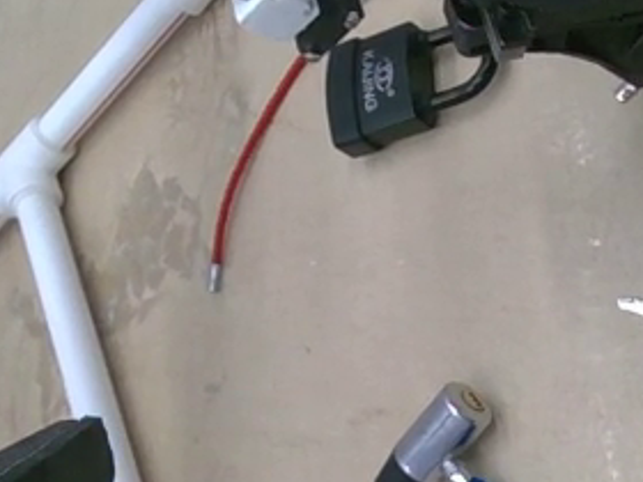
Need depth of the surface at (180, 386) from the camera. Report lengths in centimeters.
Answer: 56.0 cm
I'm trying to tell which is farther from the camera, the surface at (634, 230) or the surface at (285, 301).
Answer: The surface at (285, 301)
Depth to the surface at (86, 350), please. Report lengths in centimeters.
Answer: 59.0 cm
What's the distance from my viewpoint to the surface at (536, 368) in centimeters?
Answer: 41.1 cm
